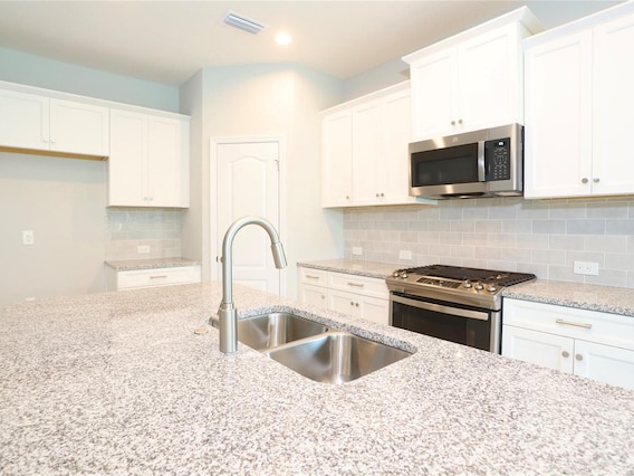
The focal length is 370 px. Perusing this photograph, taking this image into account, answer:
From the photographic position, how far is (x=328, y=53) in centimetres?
324

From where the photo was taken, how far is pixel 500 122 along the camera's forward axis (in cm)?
227

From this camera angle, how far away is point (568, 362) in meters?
1.84

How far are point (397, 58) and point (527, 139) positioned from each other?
1651mm

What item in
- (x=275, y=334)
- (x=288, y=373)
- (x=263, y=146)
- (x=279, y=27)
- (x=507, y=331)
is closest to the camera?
(x=288, y=373)

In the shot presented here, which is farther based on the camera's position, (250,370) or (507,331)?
(507,331)

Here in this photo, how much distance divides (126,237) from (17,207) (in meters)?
0.90

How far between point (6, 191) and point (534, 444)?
403cm

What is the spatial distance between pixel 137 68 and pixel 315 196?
208 centimetres

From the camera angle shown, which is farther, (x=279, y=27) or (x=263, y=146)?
(x=263, y=146)

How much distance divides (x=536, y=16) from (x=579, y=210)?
1344mm

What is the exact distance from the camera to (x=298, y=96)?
3.48 meters

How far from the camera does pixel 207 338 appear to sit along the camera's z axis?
3.90ft

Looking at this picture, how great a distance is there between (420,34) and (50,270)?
383cm

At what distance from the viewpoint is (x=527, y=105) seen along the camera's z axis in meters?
2.22

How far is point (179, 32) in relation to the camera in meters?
2.85

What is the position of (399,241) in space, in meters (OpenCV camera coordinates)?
(0.75, 0.03, 3.37)

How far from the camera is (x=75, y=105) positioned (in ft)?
10.2

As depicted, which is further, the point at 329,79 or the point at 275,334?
the point at 329,79

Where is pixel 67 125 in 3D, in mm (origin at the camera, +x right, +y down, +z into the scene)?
(-2110, -950, 3094)

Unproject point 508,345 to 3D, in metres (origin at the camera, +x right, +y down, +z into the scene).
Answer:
(1.06, 0.59, 2.04)

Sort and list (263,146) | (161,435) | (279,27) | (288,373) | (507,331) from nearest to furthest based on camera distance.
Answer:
(161,435)
(288,373)
(507,331)
(279,27)
(263,146)

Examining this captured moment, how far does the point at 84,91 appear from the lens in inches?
136
